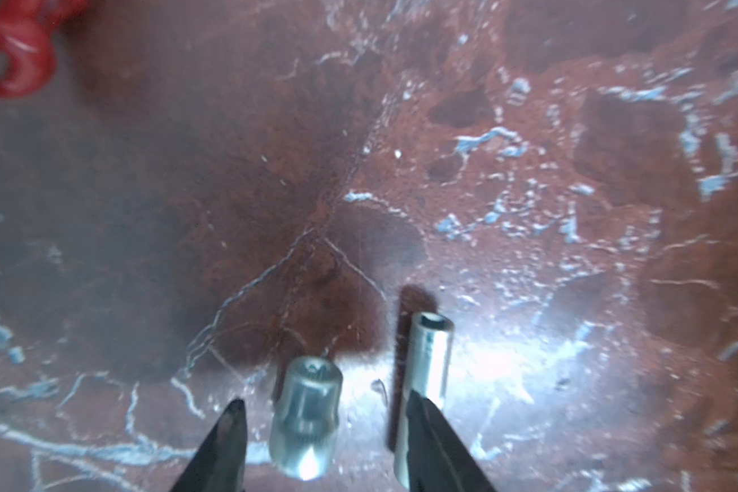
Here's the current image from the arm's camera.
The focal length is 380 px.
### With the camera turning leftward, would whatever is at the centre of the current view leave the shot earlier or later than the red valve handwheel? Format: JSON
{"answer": "earlier"}

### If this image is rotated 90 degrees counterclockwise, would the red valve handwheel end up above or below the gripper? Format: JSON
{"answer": "below"}

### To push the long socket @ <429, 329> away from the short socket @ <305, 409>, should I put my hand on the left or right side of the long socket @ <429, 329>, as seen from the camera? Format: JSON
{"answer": "left"}

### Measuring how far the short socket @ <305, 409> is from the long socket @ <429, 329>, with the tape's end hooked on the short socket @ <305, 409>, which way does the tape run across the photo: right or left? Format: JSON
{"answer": "right"}

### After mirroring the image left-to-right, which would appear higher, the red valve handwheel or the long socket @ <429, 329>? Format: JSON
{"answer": "the red valve handwheel"}

